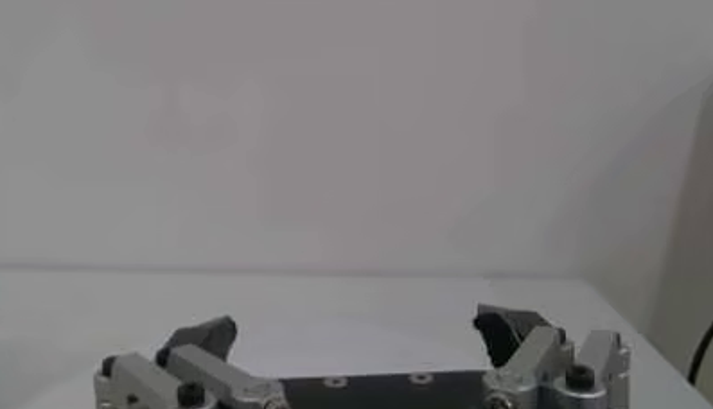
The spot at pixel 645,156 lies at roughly 59 centimeters from the camera.
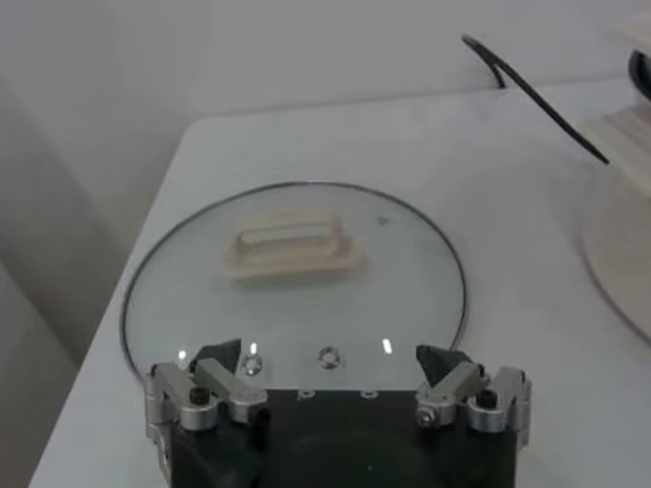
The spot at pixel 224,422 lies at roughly 15 centimeters from the camera.
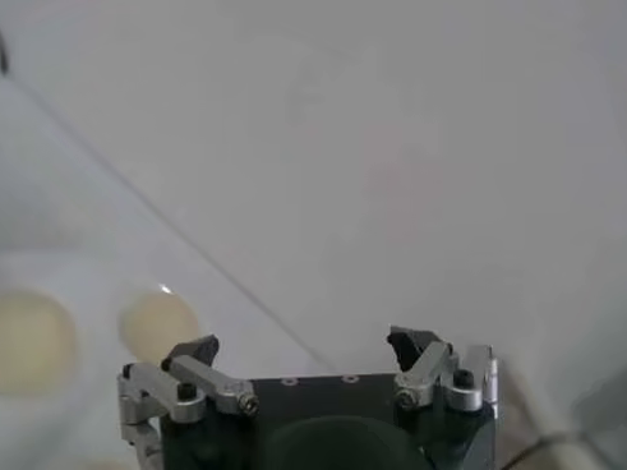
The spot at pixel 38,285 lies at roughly 37 centimeters from the camera.
